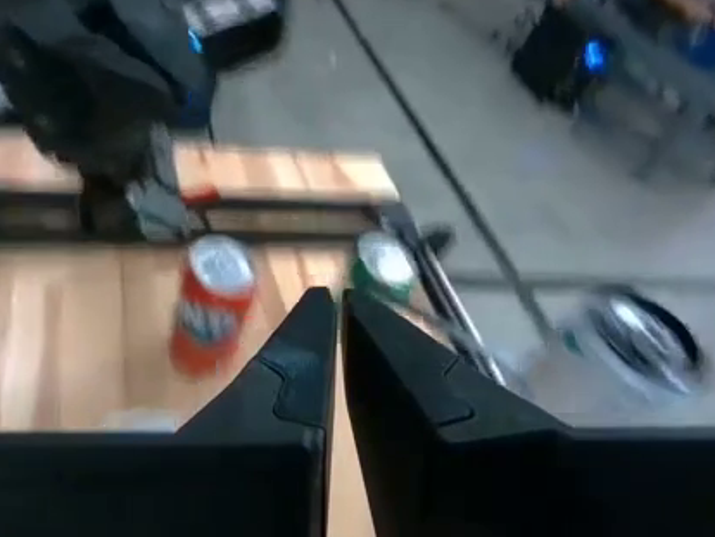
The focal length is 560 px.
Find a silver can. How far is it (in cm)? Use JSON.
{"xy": [619, 365], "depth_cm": 23.9}
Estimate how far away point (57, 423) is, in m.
0.447
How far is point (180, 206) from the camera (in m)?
0.629
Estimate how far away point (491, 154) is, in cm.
278.1
